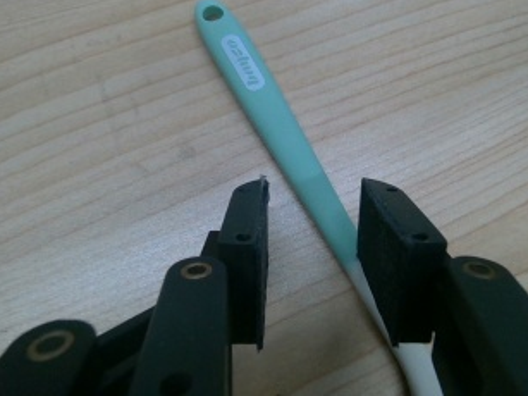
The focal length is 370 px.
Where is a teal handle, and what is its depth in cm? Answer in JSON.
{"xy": [233, 52], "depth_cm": 13.0}
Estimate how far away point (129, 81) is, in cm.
13.4
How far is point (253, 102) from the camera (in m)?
0.13
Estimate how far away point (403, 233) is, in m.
0.07
